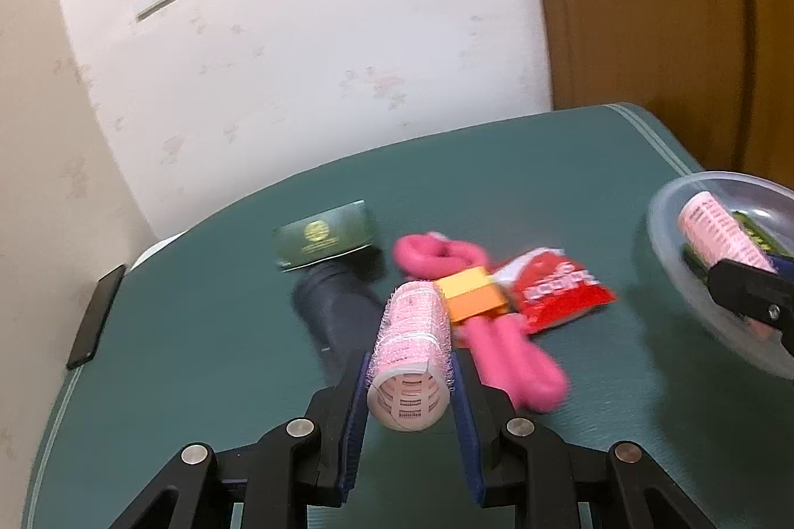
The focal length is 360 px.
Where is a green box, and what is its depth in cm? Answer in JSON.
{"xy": [345, 230], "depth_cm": 22.3}
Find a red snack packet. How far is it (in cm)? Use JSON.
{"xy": [552, 290], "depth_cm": 19.5}
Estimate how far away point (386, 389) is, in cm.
9.9
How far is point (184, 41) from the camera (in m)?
0.406
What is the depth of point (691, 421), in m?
0.139
